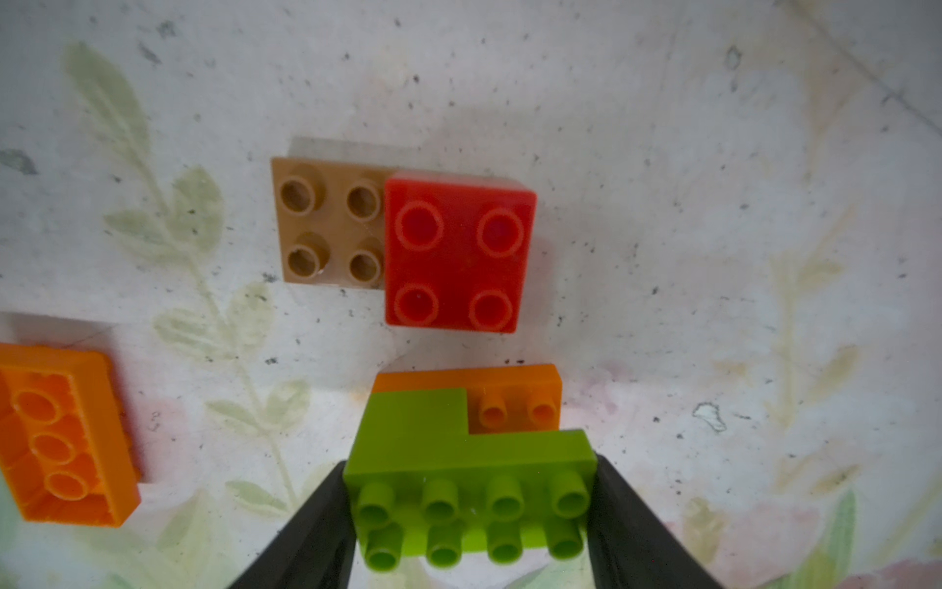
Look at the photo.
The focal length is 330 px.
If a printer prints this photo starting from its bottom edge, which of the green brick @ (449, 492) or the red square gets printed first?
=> The green brick.
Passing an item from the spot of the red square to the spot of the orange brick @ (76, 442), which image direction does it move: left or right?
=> Left.
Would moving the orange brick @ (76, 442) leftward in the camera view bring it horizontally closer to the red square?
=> No.
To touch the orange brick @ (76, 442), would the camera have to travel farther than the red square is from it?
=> Yes.
